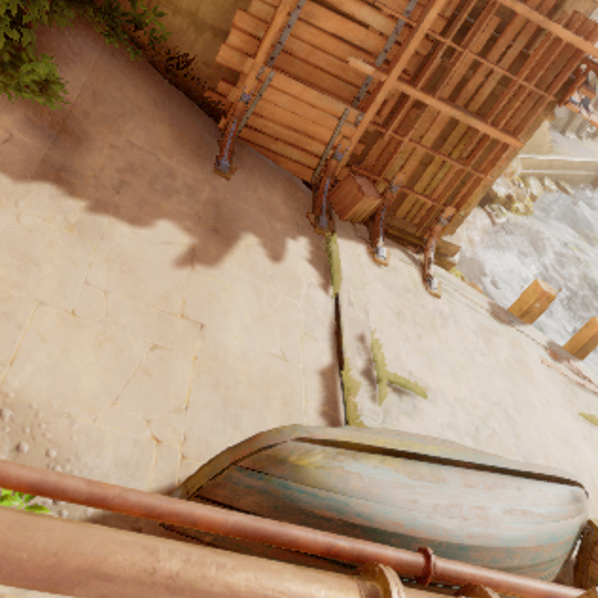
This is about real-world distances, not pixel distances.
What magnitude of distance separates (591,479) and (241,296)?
6826mm

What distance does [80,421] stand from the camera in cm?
548

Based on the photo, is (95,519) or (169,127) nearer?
(95,519)

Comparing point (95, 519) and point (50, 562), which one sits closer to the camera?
point (50, 562)

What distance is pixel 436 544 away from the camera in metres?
5.50

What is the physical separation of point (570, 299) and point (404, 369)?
566 inches

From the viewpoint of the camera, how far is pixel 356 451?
550cm

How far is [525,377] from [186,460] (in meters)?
7.49

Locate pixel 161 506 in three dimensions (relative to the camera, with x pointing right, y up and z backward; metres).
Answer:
(-0.90, -1.34, -4.22)

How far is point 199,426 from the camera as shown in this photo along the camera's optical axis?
607 centimetres

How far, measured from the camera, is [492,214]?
21.0m

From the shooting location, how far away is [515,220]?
22.2 metres

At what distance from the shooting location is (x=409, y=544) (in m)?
5.39

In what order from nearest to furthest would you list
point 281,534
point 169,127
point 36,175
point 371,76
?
point 281,534, point 36,175, point 169,127, point 371,76

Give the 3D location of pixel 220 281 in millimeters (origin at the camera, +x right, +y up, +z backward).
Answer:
(-961, 259, -7497)

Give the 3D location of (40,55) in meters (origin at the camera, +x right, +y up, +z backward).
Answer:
(-3.37, 3.20, -7.63)

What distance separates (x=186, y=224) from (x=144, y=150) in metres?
1.33

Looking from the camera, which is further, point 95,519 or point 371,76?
point 371,76

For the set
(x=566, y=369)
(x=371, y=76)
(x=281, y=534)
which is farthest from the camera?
(x=566, y=369)

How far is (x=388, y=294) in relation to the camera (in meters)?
9.87

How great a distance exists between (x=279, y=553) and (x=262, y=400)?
185 centimetres

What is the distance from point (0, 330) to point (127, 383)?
4.05 ft

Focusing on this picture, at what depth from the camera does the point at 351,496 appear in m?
5.27
